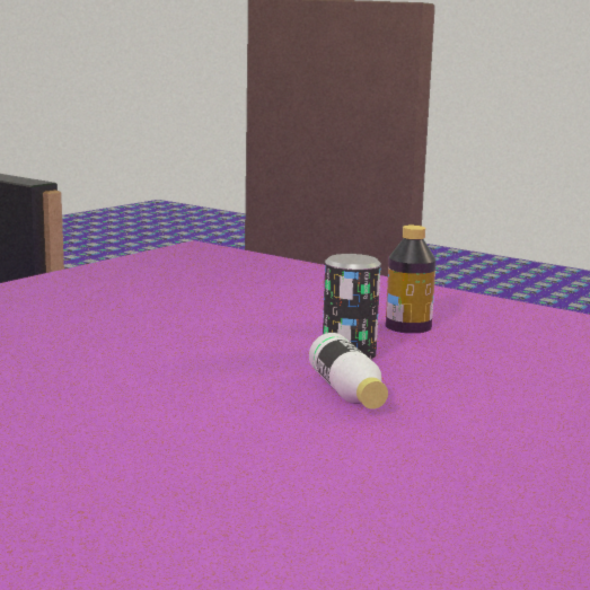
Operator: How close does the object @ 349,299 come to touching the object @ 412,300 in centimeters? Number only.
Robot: 10
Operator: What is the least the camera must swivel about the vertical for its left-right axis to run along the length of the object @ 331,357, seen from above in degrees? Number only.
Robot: 73
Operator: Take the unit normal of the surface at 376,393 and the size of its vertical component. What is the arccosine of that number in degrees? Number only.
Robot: 90
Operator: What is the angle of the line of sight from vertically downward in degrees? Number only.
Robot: 75
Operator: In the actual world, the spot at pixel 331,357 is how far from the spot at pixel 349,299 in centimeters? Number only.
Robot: 10
